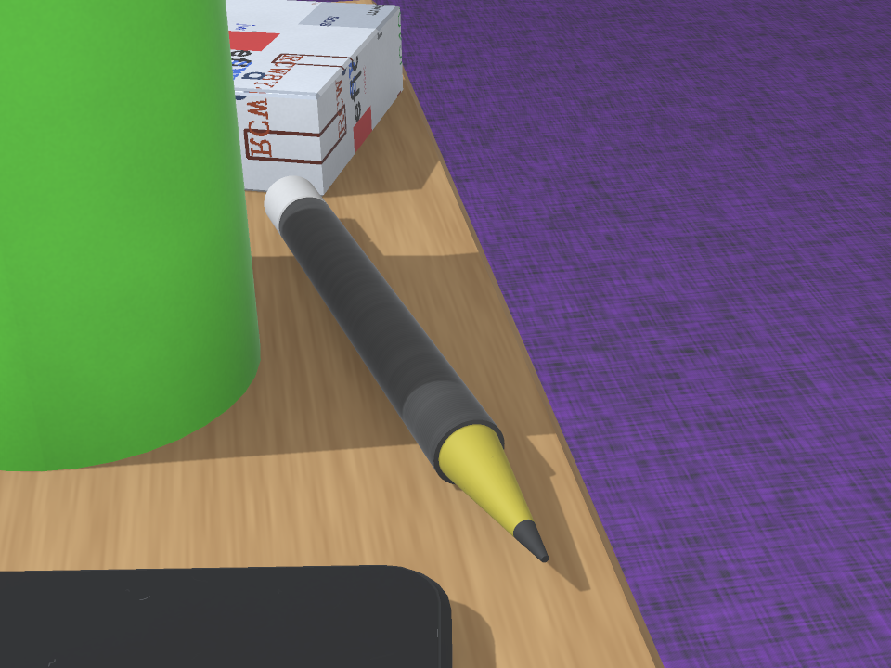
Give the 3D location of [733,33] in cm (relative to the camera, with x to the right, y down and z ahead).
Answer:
(62.4, -65.1, 294.1)

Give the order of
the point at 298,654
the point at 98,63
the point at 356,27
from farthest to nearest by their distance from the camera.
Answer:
the point at 356,27
the point at 98,63
the point at 298,654

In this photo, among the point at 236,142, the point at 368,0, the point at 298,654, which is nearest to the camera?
the point at 298,654

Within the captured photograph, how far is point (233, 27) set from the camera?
1.241ft

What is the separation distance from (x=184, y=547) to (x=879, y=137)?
2361mm

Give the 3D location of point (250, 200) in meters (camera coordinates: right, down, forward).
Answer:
(-0.049, -0.033, 0.340)

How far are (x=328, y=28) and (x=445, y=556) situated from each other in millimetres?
202

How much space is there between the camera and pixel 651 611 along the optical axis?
4.387ft

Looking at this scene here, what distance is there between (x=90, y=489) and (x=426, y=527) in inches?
2.35

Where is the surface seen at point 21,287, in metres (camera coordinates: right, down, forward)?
(-0.069, -0.008, 0.222)

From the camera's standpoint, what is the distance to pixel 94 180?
21.7 cm

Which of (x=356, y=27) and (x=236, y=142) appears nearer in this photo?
(x=236, y=142)

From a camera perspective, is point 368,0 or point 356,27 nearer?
point 356,27

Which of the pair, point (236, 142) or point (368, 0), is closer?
point (236, 142)

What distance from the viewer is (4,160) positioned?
0.693 ft

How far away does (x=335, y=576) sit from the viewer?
201mm

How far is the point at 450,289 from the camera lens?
29.7 centimetres

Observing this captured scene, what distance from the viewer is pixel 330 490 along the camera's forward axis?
0.233 m

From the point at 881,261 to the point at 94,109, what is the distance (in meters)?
1.906

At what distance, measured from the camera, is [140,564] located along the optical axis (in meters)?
0.217

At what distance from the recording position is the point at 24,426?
235 millimetres

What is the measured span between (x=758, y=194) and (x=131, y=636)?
210.4 centimetres

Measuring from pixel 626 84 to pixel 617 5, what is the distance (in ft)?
1.804
